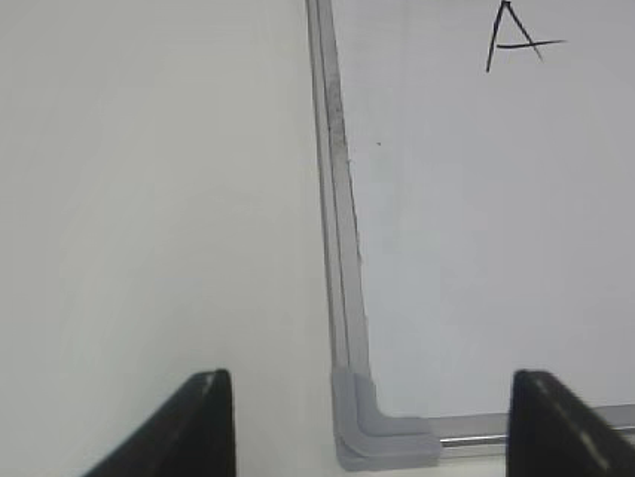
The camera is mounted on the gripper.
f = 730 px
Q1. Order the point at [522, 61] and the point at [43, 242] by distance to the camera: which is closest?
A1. the point at [43, 242]

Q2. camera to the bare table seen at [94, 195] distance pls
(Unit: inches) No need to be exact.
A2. Close to 18 inches.

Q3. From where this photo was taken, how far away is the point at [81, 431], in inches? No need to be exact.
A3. Roughly 14 inches from the viewpoint.

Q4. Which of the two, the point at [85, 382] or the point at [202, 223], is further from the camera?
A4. That would be the point at [202, 223].

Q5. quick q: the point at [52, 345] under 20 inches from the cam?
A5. Yes.

